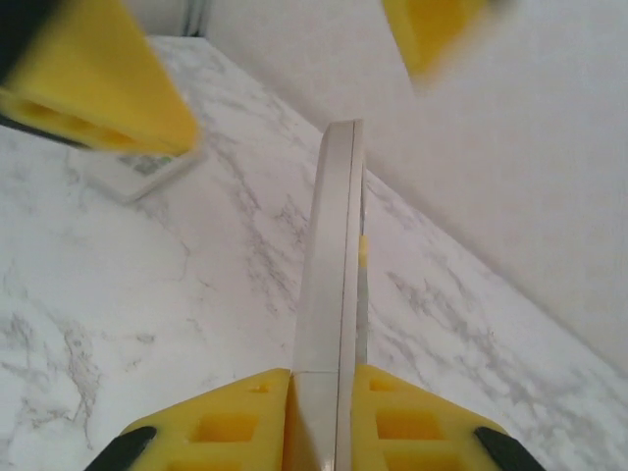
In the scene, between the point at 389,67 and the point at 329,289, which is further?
the point at 389,67

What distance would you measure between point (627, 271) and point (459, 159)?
0.793 ft

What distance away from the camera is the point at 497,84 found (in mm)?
476

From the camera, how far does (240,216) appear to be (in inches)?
16.62

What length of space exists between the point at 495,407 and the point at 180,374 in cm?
30.0

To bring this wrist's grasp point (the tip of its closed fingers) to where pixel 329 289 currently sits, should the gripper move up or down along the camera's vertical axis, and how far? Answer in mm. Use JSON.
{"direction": "up", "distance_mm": 23}

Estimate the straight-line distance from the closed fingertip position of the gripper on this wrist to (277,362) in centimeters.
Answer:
23.6

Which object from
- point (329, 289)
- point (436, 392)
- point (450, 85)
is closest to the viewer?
point (329, 289)

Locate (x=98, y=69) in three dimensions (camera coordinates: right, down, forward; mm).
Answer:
(-65, -51, 116)

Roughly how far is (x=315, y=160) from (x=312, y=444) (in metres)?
0.520

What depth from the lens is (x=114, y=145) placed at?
0.427 feet

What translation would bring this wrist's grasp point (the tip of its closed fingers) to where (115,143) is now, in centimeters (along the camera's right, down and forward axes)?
(-6.7, -6.8, 3.6)

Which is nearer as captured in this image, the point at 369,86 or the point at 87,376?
the point at 87,376

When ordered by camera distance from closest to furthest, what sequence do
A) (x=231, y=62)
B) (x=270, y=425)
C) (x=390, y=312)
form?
1. (x=270, y=425)
2. (x=390, y=312)
3. (x=231, y=62)

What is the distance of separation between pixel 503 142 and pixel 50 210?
51.0 centimetres

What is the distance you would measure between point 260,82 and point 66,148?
1.251 ft

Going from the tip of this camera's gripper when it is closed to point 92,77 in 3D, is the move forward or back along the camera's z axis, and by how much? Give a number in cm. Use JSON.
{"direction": "forward", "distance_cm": 2.0}

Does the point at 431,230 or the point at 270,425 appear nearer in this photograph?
the point at 270,425

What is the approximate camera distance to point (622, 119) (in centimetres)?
41.4

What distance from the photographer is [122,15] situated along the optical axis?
0.415 ft

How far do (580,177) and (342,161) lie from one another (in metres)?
0.458

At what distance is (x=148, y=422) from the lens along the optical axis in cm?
6.5

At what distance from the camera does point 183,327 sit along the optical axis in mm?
307

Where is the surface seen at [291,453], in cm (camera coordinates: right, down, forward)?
(-0.4, 4.1, 7.3)

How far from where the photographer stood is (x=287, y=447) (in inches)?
2.90

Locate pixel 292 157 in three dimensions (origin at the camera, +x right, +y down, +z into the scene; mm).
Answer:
(-30, -116, 550)

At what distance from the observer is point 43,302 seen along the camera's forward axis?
27.6 cm
